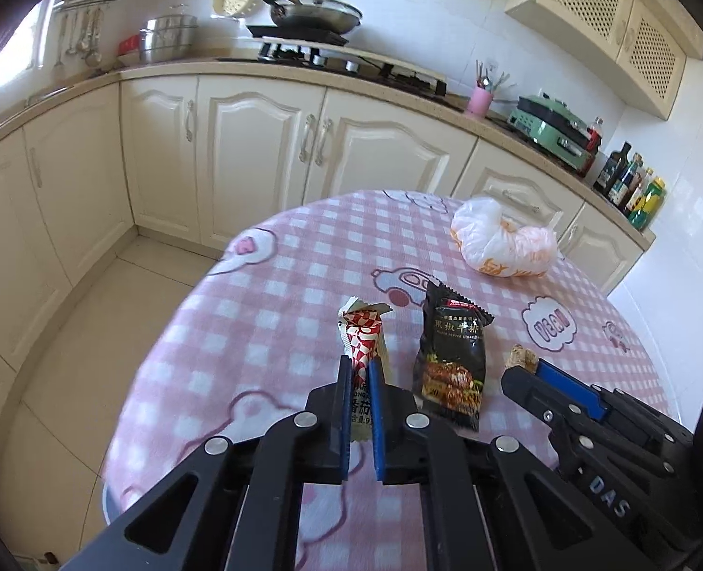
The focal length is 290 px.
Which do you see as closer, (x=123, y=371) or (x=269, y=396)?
(x=269, y=396)

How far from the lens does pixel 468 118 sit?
0.593m

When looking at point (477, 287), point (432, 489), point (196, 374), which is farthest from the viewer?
point (477, 287)

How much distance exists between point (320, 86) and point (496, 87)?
76.4 cm

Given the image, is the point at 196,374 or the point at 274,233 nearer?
the point at 196,374

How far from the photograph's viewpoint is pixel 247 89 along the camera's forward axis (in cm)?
62.7

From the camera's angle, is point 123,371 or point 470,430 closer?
point 470,430

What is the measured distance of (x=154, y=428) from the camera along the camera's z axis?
0.327ft

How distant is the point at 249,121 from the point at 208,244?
54.5 centimetres

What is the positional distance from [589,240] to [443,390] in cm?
96.3

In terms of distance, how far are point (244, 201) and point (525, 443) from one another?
968 millimetres

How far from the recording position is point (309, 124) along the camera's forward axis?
68.5 cm

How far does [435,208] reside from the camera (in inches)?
12.27

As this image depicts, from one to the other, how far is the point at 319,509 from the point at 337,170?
2.605 feet

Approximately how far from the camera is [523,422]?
148 mm

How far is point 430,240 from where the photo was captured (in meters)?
0.264

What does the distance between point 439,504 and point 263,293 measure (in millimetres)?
153

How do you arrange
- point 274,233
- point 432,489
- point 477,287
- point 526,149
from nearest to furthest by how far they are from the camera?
point 432,489
point 274,233
point 477,287
point 526,149

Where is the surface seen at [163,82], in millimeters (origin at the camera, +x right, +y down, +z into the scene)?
(-607, -655, 602)

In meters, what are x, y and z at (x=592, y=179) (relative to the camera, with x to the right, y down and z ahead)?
(1.000, -0.455, 0.827)

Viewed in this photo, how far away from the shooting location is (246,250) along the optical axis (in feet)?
0.642

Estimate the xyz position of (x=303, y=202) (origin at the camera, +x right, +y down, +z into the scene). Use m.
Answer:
(-0.150, -0.257, 0.862)

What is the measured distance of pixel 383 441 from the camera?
7.2cm
